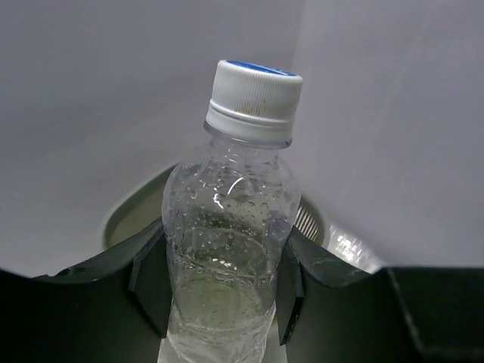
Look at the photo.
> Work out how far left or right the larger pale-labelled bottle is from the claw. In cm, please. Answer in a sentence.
Measured left/right from the fingertips, the larger pale-labelled bottle sits 0.4 centimetres to the right.
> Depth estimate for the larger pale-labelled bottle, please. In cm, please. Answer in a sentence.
The larger pale-labelled bottle has a depth from the camera of 10.5 centimetres.
